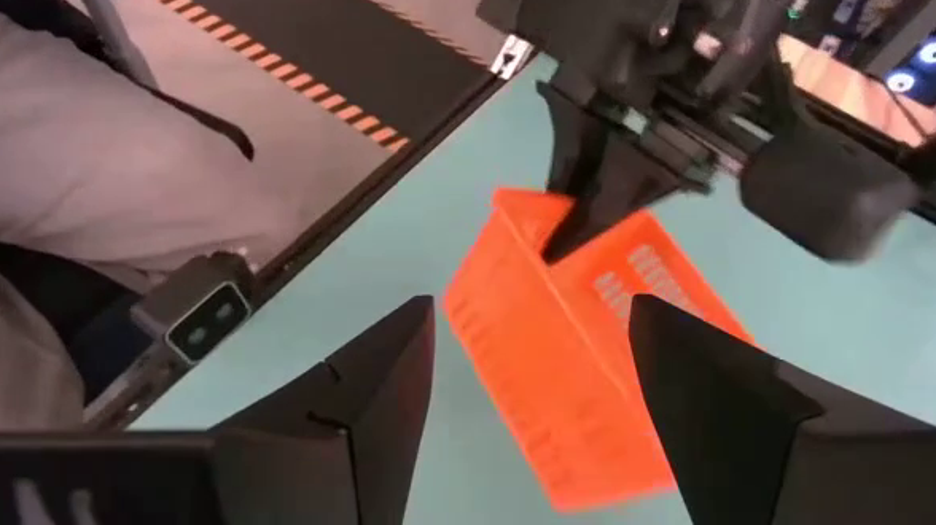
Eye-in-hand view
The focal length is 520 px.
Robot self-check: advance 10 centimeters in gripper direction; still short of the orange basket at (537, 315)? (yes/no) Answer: no
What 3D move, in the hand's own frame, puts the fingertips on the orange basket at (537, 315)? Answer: right 0.3 centimeters, down 3.1 centimeters and forward 6.1 centimeters
